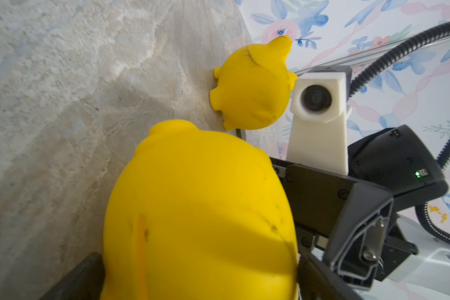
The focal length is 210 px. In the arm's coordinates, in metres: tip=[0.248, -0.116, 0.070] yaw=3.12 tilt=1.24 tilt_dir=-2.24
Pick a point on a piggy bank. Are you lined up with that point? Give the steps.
Piggy bank: at (251, 94)
Where the gripper would land, going straight down: (201, 261)
Gap right in the picture ≈ 0.127 m
Gap up in the picture ≈ 0.158 m
Picture right, in the arm's axes = (cos(yaw), sin(yaw)) = (cos(3.12), sin(3.12)) = (-1.000, 0.022)
Picture up, in the arm's axes = (-sin(yaw), cos(yaw)) = (-0.022, -1.000)
Move = gap right × picture right + gap up × picture up = 0.127 × (-1.000, 0.022) + 0.158 × (-0.022, -1.000) = (-0.130, -0.155) m
Target = tip + move = (0.248, -0.116) + (-0.130, -0.155) = (0.118, -0.271) m
Distance to move = √((-0.130)² + (-0.155)²) = 0.202 m
Lined up (within 0.02 m)? 0.202 ≥ 0.02, so no
